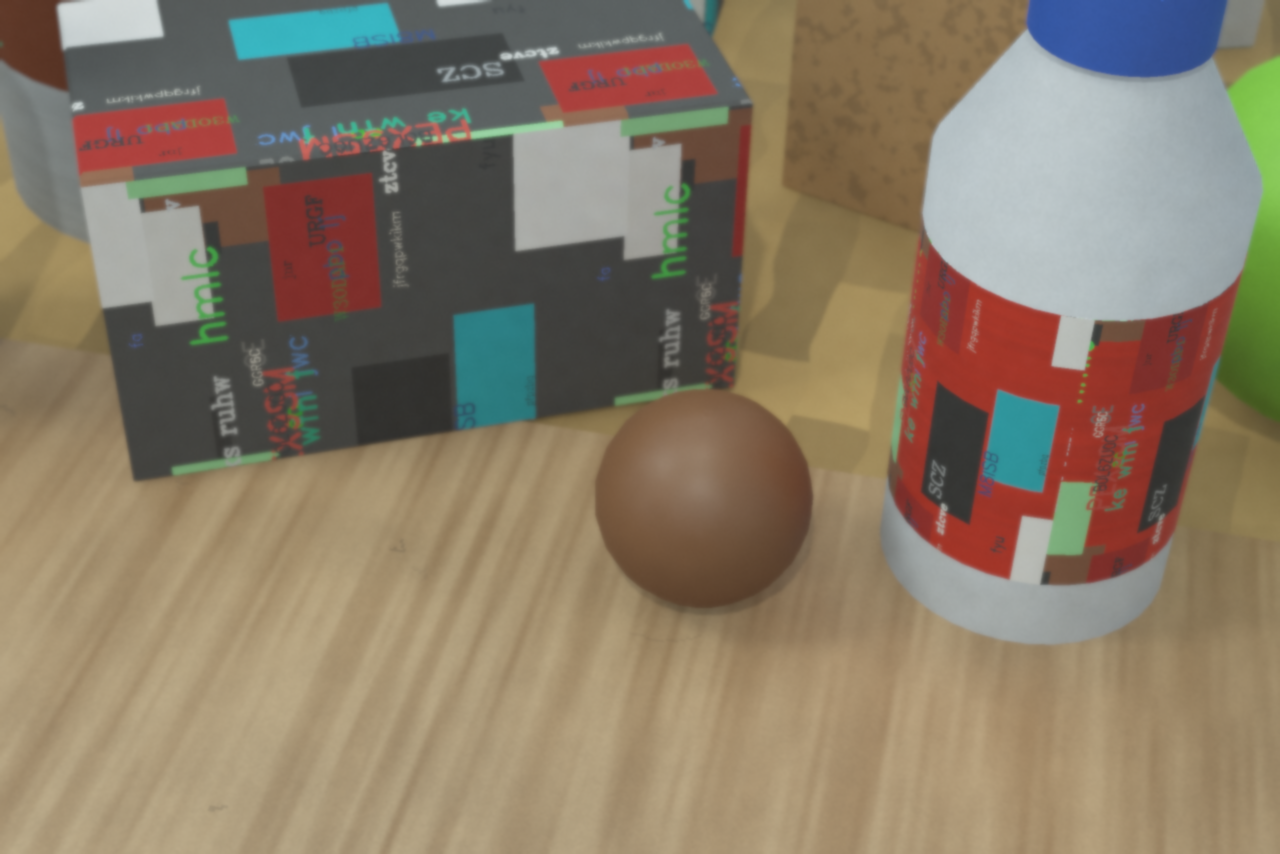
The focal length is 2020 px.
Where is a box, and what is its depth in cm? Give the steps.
Location: (402, 215)
Opposite edges: (91, 243), (749, 161)
Apparent span = sqrt((749 - 91)^2 + (243 - 161)^2) = 663 px
Actual span: about 12.4 cm
Depth = focal length * actual span / apparent span = 2020 * 12.4 / 663 = 37.8 cm
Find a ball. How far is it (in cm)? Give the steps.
Location: (703, 498)
Opposite edges: (704, 389), (704, 607)
Apparent span = 607 - 389 = 218 px
Actual span: about 3.9 cm
Depth = focal length * actual span / apparent span = 2020 * 3.9 / 218 = 36.1 cm
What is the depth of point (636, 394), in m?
0.42
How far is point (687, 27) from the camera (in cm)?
40.2
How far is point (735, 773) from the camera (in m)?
0.34
